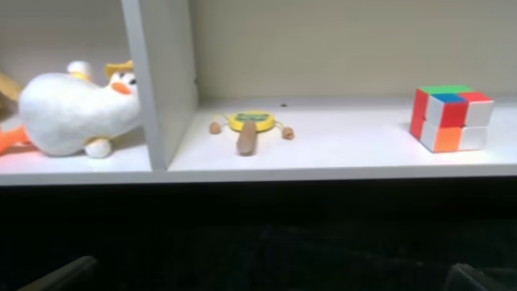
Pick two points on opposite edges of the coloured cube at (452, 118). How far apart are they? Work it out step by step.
Actual span ≈ 6.2 cm
Edge pixels: (452, 86), (452, 150)
Span in the image = 150 − 86 = 64 px
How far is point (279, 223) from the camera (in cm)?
38.2
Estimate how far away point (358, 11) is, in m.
0.437
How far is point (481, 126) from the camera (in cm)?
32.6
